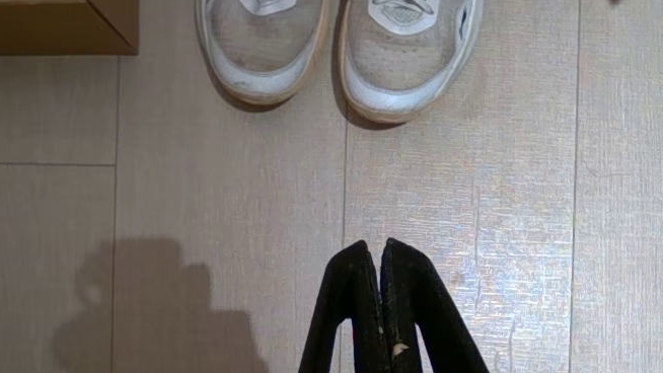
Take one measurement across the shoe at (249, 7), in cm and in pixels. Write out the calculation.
Real size: about 11.1 cm
Edge pixels: (196, 4), (328, 13)
Size in the image = sqrt((328 - 196)^2 + (13 - 4)^2) = 132 px
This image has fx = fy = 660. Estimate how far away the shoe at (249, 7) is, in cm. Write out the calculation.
Depth = focal length * real size / size in the image = 660 * 11.1 / 132 = 55.5 cm
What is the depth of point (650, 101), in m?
0.574
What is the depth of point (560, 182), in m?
0.578
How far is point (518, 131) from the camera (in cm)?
57.7
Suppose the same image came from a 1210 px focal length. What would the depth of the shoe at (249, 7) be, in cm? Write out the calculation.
Depth = focal length * real size / size in the image = 1210 * 11.1 / 132 = 101.8 cm
